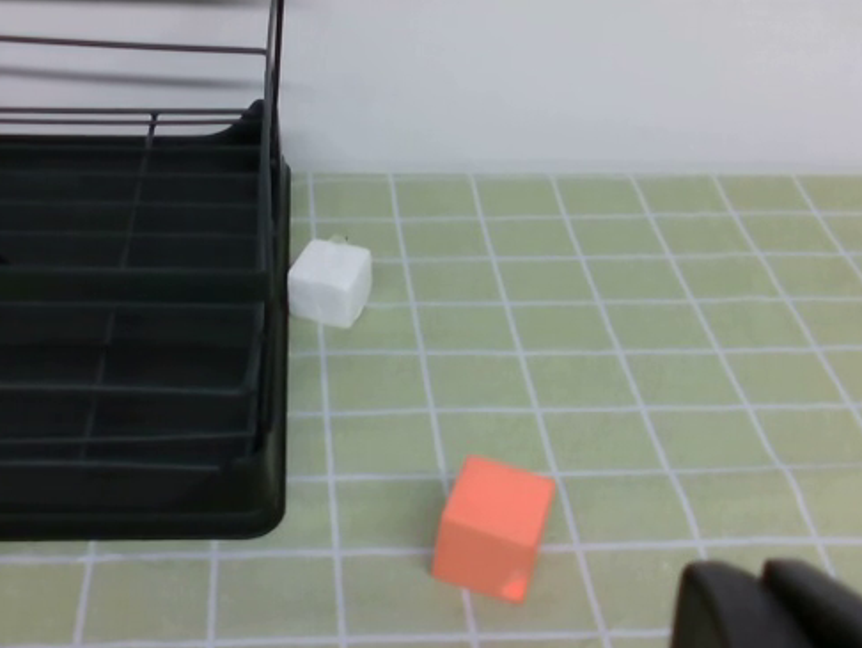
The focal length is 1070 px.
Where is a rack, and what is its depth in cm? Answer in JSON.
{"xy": [27, 219], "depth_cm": 53.2}
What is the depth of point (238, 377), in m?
0.47
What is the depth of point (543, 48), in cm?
62.3
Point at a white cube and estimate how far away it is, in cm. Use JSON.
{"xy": [330, 277], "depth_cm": 51.6}
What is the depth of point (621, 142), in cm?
66.4
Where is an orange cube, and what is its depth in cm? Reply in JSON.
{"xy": [495, 513], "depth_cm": 38.9}
